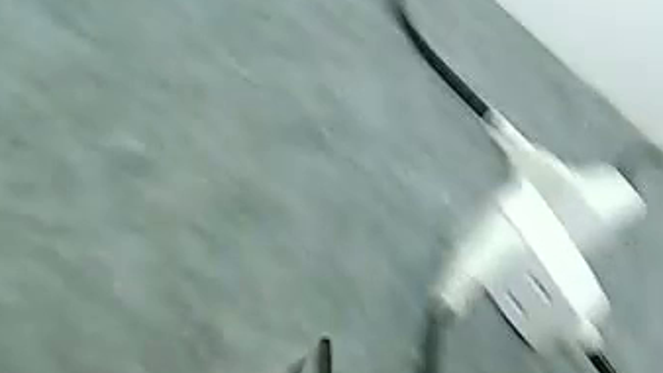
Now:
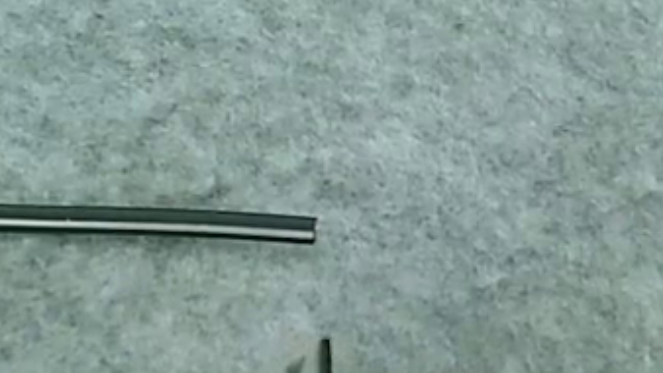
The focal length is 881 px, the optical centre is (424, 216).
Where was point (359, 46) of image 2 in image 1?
out of view
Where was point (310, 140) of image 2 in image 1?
out of view
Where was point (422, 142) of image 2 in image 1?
out of view
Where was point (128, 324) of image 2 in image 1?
out of view
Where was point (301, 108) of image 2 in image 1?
out of view
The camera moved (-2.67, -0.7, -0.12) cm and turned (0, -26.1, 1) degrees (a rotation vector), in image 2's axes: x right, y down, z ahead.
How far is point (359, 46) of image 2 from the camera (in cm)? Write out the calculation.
Same point in image 1: out of view, so can't triangulate
Depth ≈ 22.8 cm
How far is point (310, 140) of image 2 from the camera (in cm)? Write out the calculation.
Same point in image 1: out of view, so can't triangulate
Depth ≈ 20.6 cm
